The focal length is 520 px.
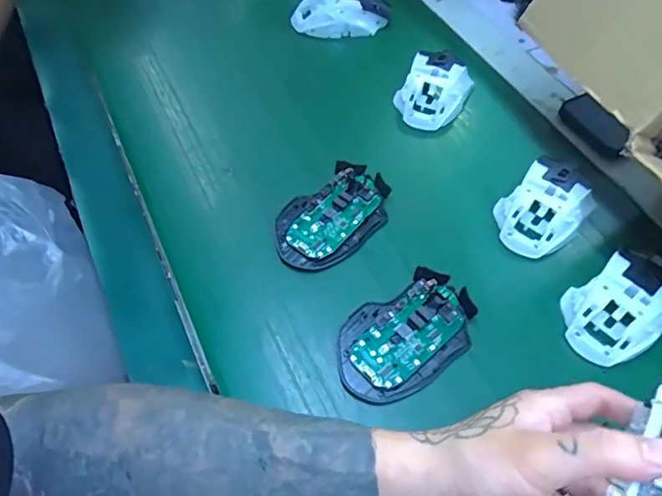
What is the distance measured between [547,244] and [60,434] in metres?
0.38

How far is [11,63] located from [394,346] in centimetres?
53.8

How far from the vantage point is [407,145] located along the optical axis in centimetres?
53.3

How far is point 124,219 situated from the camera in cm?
46.6

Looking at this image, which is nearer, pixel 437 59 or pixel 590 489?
pixel 590 489

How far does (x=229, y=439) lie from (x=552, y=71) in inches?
20.71

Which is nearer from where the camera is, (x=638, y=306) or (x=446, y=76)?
(x=638, y=306)

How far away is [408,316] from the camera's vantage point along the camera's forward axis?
0.40 meters

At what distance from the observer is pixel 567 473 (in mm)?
232

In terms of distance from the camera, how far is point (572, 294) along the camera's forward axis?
40.8 cm

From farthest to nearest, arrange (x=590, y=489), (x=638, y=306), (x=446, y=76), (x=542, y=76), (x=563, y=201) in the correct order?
1. (x=542, y=76)
2. (x=446, y=76)
3. (x=563, y=201)
4. (x=638, y=306)
5. (x=590, y=489)

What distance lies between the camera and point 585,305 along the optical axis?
390mm

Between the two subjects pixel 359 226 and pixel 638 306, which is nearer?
pixel 638 306

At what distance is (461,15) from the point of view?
0.64 m

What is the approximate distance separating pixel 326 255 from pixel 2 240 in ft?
1.05

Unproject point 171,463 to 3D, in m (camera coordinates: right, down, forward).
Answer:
(-0.086, 0.116, 0.279)

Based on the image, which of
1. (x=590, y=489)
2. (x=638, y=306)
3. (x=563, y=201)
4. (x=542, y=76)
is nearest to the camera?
(x=590, y=489)

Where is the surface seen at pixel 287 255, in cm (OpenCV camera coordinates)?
(-3.7, 0.7, 43.1)

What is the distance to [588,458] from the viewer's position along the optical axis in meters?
0.23

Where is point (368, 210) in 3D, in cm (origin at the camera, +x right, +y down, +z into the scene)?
(3.3, -3.3, 45.7)

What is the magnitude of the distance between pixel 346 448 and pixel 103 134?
0.41 m

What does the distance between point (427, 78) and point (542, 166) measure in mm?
152

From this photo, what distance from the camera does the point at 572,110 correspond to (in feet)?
1.72
